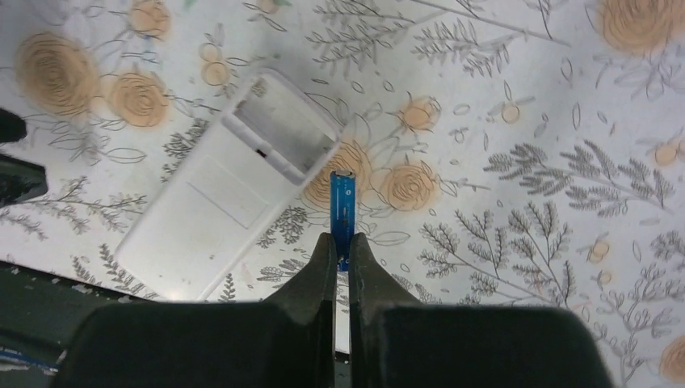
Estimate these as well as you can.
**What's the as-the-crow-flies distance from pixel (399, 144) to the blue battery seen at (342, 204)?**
Approx. 0.063 metres.

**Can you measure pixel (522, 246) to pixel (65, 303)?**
Approx. 0.276 metres.

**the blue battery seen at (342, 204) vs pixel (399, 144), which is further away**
Pixel (399, 144).

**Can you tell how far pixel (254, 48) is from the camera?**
Approx. 0.170 metres.

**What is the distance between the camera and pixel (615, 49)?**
Approx. 0.171 metres.

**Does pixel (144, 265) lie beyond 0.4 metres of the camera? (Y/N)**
N.

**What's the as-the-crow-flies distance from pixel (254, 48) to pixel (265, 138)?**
Approx. 0.044 metres.

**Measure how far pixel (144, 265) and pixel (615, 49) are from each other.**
Approx. 0.264 metres.

